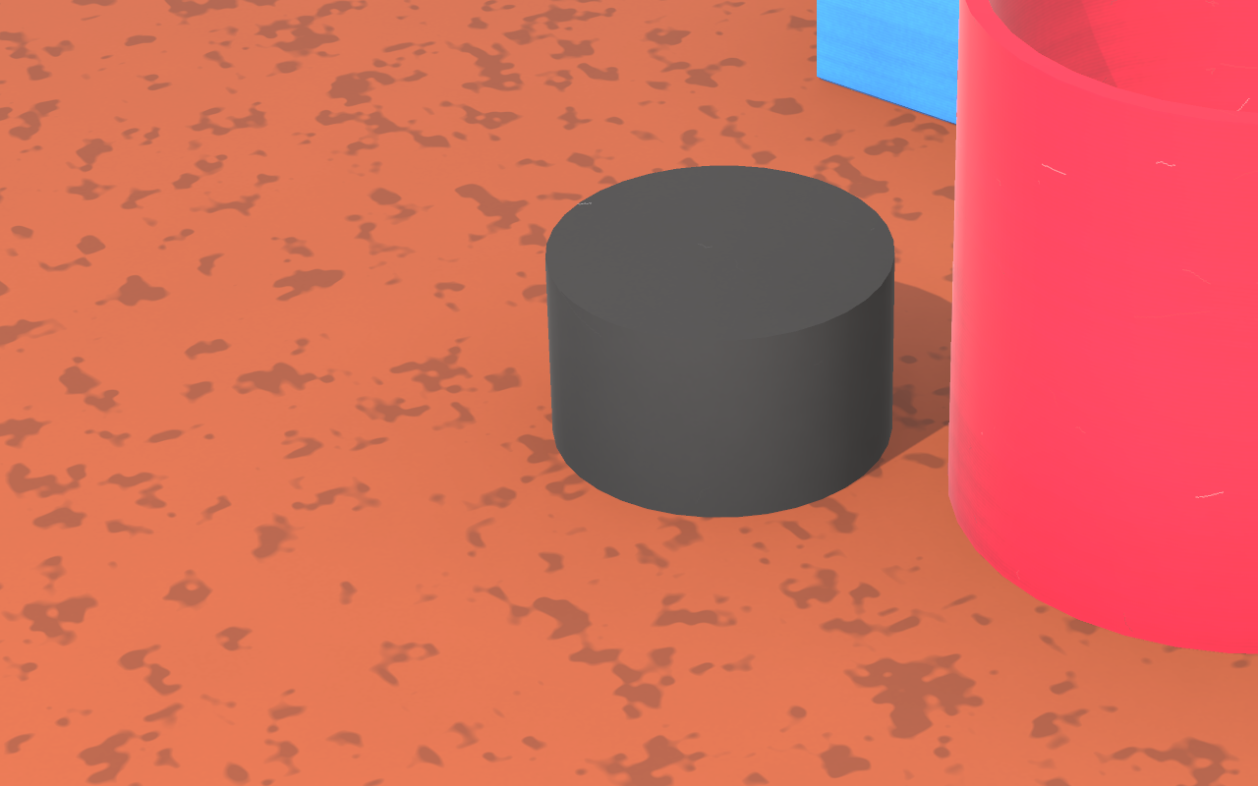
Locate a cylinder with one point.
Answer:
(720, 340)

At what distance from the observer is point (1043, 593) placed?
0.512m

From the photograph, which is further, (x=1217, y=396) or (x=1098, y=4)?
(x=1098, y=4)

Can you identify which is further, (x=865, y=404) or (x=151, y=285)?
(x=151, y=285)

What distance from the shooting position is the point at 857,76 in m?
0.639

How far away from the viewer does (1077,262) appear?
48.2 cm

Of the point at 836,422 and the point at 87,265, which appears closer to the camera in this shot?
the point at 836,422

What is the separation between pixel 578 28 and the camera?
665mm

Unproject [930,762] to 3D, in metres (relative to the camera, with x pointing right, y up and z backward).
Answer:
(0.039, -0.048, -0.484)

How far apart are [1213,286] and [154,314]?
18.5cm

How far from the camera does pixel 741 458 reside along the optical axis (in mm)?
527

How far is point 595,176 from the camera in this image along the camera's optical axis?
619mm

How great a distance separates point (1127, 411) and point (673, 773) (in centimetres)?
7.6

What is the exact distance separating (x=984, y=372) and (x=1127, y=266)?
0.121 feet

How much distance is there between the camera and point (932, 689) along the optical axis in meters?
0.497

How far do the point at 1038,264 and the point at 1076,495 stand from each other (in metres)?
0.033

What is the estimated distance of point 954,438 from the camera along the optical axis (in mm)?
527

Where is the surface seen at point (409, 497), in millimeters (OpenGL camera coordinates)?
(-32, -15, -539)
